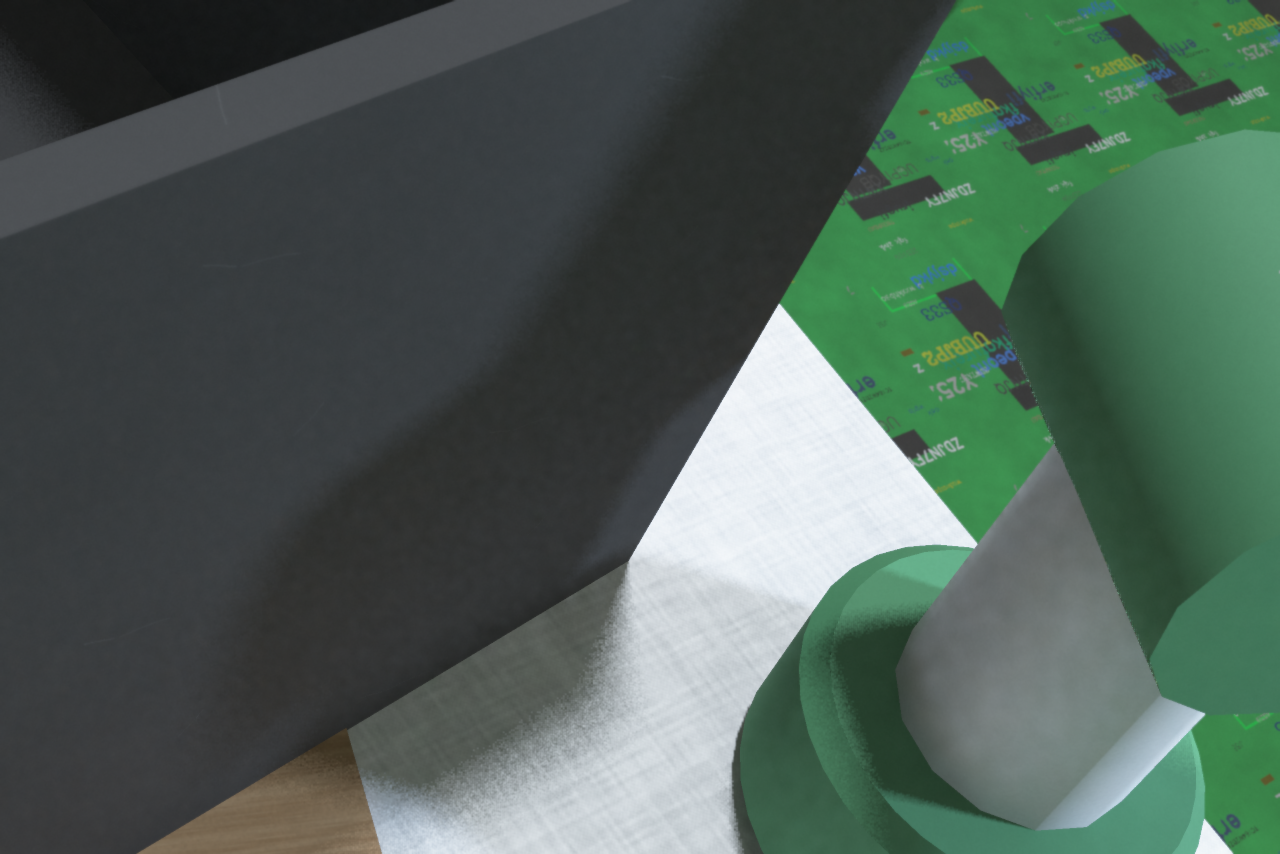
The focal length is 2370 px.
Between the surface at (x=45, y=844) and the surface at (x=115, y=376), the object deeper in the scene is the surface at (x=45, y=844).
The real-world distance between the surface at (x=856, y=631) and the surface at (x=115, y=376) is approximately 7.3 inches.
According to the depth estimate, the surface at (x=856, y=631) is 15.9 inches from the camera.
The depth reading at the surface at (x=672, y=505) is 18.0 inches.
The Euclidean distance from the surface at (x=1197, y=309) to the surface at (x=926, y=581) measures 4.1 inches.
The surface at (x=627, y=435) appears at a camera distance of 15.2 inches.
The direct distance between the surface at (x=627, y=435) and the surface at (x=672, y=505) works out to 2.8 inches.
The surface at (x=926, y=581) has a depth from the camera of 16.5 inches.
